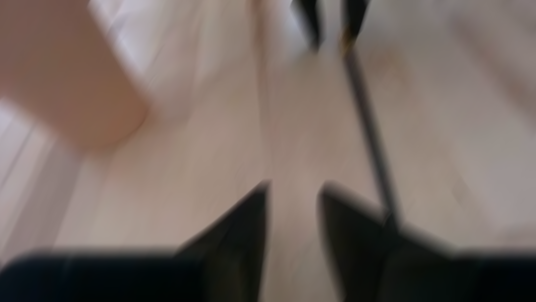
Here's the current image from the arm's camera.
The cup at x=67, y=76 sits 12.4 centimetres from the gripper's fingertips.
